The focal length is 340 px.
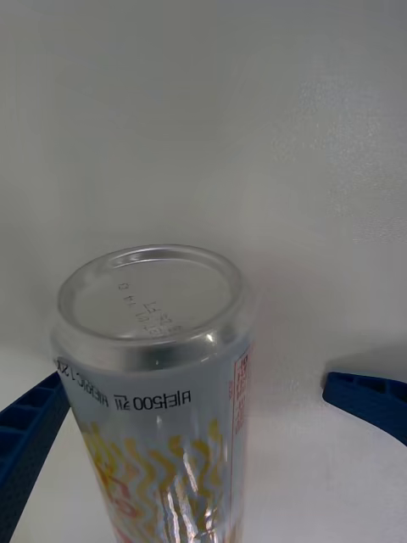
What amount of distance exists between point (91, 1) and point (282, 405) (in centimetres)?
14.2

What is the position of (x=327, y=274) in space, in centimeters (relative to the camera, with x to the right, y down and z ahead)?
(3.9, 0.0, 10.2)

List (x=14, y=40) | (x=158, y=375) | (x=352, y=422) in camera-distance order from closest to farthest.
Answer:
(x=158, y=375), (x=14, y=40), (x=352, y=422)

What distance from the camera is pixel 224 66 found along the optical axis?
8.1 centimetres

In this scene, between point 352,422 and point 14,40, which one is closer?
point 14,40

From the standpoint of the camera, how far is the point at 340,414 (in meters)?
0.129

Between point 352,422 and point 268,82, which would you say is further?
point 352,422

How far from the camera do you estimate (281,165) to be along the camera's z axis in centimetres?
8.9

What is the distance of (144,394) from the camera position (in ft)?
0.224

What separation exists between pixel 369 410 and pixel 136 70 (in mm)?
120

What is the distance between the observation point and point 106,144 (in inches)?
3.78

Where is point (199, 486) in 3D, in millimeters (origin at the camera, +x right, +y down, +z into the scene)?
(0, 57, 88)

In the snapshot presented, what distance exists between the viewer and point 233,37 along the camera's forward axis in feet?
0.254

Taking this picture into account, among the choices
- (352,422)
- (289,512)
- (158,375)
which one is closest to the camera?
(158,375)

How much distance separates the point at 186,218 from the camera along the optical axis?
102 millimetres

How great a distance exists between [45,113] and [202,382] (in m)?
0.086

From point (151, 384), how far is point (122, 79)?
77 millimetres

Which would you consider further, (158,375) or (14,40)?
(14,40)

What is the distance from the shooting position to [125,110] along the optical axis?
9.0cm

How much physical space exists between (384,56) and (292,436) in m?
0.135

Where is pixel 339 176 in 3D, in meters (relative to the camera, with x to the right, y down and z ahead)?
(0.037, -0.026, 0.088)

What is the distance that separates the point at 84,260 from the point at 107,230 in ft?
0.052

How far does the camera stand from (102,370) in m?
0.068
